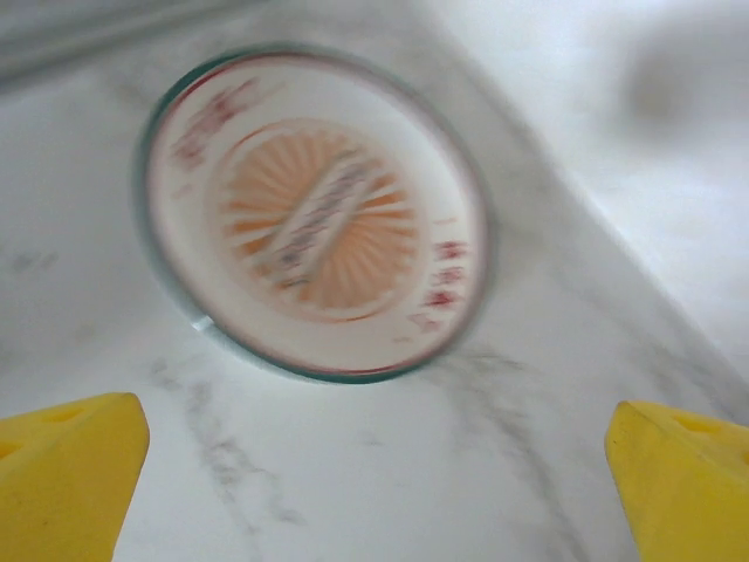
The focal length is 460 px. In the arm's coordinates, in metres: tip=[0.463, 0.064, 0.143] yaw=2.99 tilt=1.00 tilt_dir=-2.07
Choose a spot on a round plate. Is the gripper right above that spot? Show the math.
Round plate: at (313, 205)
Where the gripper would land: (241, 446)
Offset right in the picture: about 0.023 m
Offset up in the picture: about 0.129 m
Picture right, in the arm's axes = (cos(yaw), sin(yaw)) = (cos(2.99), sin(2.99)) = (-0.989, 0.151)
Picture up, in the arm's axes = (-sin(yaw), cos(yaw)) = (-0.151, -0.989)
Move = offset right * picture right + offset up * picture up = 0.023 * (-0.989, 0.151) + 0.129 * (-0.151, -0.989) = (-0.042, -0.124) m
New position = tip + move = (0.463, 0.064) + (-0.042, -0.124) = (0.421, -0.060) m
Distance to move = sqrt((-0.042)^2 + (-0.124)^2) = 0.131 m
Lined up (within 0.02 m)? 0.131 >= 0.02, so no
